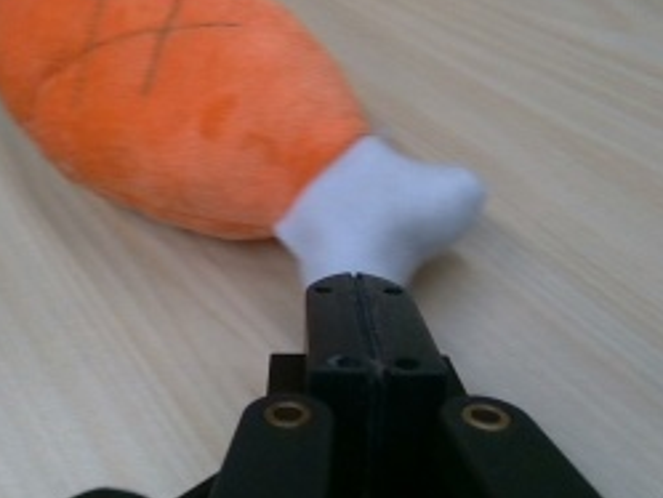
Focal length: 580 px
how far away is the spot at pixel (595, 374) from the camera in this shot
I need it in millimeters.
142 mm
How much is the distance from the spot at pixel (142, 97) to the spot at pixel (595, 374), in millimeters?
128 mm
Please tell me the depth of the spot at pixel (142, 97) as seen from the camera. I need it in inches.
5.5 in
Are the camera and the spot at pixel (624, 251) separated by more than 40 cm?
no
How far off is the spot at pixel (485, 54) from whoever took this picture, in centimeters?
20.3 cm
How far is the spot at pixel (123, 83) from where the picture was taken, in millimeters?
141 mm
